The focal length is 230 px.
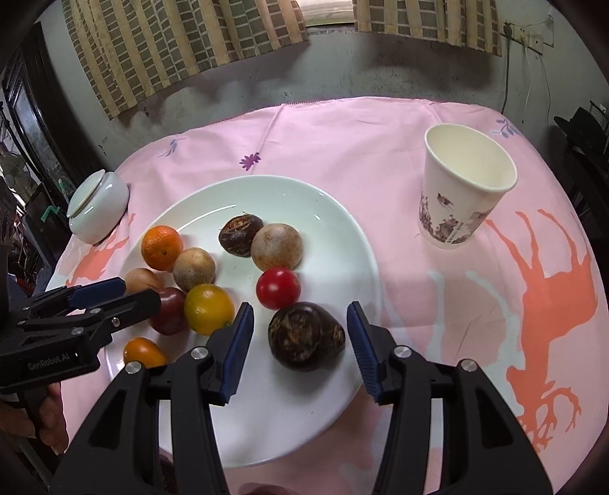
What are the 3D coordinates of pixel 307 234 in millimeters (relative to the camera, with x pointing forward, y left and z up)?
(200, -5, 13)

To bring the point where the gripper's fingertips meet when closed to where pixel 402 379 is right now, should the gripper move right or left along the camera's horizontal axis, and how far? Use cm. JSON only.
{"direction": "right", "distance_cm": 3.2}

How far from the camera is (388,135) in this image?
256 millimetres

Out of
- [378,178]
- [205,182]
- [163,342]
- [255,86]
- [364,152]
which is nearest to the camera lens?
[163,342]

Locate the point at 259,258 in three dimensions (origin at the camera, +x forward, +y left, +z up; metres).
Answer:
(0.177, 0.032, -0.007)

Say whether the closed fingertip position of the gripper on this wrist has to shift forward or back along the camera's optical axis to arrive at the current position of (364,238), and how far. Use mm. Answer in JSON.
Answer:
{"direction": "forward", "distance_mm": 31}

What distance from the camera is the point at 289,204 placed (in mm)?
213

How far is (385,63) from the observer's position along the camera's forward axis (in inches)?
22.30

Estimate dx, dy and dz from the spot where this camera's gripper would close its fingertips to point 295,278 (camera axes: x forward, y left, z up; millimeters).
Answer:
(30, 5, 16)

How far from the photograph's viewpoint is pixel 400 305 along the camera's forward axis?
0.157 meters

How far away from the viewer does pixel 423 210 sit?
16.7 centimetres

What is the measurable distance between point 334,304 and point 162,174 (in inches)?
13.19

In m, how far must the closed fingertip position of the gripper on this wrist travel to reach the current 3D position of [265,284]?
0.041

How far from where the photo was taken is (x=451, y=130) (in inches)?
5.27

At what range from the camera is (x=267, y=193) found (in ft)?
0.731

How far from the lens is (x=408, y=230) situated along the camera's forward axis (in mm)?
188

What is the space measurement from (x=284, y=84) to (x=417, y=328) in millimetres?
856

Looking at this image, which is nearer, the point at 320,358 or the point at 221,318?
the point at 320,358

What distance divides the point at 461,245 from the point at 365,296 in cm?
10.3

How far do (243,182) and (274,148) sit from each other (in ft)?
0.294

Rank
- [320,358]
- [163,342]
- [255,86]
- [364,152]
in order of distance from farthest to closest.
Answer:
1. [255,86]
2. [364,152]
3. [163,342]
4. [320,358]

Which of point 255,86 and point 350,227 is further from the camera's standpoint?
point 255,86

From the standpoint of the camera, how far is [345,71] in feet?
2.038

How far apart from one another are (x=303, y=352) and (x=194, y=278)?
11.0 centimetres

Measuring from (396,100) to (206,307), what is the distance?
39.4cm

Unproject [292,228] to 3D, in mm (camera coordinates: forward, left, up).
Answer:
(183, 7, 16)

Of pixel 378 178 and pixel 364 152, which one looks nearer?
pixel 378 178
